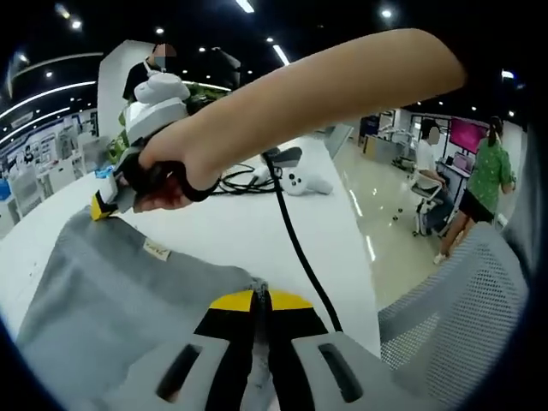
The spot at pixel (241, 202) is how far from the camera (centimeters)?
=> 40.9 cm
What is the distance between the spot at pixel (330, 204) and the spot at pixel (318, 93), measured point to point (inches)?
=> 14.5 in
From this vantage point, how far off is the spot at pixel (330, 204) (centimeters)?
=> 42.9 cm
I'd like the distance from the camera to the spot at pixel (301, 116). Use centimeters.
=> 9.8 cm
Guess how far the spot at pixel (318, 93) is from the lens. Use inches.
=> 3.4 in
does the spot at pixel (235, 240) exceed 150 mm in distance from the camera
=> yes
